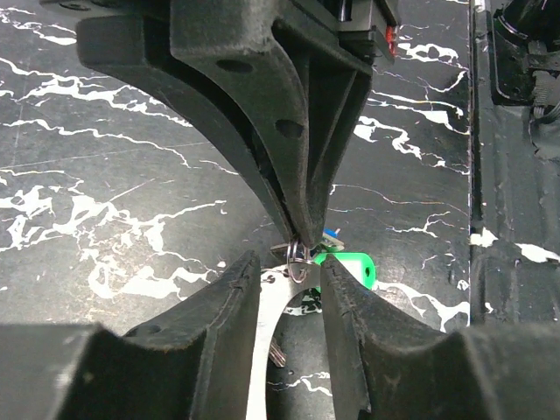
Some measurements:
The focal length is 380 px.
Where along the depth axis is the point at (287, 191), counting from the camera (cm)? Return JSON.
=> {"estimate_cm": 13.9}
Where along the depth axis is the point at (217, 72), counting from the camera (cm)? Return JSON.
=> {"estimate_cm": 8.7}
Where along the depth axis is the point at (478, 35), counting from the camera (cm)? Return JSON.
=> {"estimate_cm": 33.9}
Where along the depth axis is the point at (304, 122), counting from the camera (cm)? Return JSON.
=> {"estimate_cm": 10.7}
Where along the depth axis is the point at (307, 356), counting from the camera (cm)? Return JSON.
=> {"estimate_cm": 19.7}
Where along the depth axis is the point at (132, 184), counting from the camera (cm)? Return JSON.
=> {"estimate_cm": 25.0}
